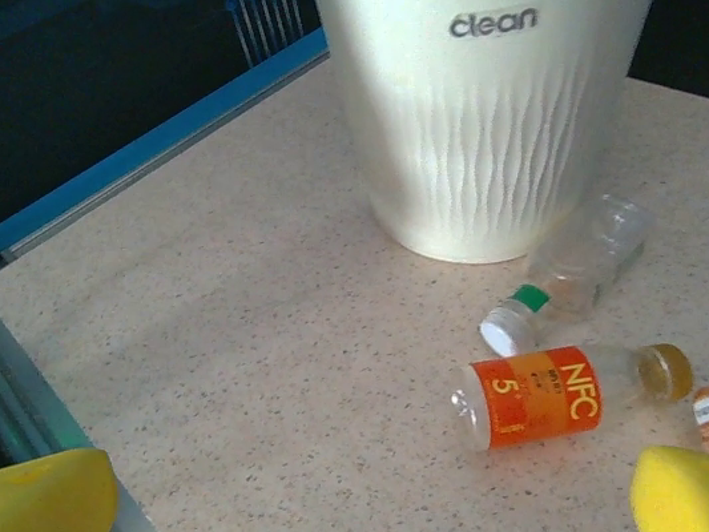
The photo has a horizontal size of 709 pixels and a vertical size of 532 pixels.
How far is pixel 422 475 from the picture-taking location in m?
0.36

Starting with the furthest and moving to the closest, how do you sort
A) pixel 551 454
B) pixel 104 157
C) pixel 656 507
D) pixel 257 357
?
pixel 104 157
pixel 257 357
pixel 551 454
pixel 656 507

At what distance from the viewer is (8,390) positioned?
473mm

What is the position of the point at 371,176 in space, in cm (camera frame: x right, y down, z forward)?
(1.5, -8.0, 46.6)

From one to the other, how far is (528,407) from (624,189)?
0.30 m

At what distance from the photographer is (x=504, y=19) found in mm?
296

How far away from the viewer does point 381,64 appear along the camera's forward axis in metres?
0.35

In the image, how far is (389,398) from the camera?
1.322 feet

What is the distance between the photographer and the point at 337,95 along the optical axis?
71.3 centimetres

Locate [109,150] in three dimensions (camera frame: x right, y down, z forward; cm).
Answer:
(-33.4, -15.7, 71.8)

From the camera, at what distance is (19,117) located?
62.1 centimetres

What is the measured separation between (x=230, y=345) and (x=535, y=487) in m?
0.27

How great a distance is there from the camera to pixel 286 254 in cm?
52.4

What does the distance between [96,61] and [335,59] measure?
1.349 ft

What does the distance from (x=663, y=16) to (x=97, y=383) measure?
27.44 inches

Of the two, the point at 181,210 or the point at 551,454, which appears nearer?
the point at 551,454

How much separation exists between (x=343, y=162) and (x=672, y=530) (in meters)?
0.56

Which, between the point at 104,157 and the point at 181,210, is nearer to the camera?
the point at 181,210

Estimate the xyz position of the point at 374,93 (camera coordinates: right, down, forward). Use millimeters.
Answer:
(14, -123, 376)

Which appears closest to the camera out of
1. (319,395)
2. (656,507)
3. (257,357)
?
(656,507)

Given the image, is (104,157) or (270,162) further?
(104,157)

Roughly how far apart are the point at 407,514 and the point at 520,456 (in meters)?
0.09

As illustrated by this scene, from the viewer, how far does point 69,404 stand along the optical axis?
44.4 centimetres
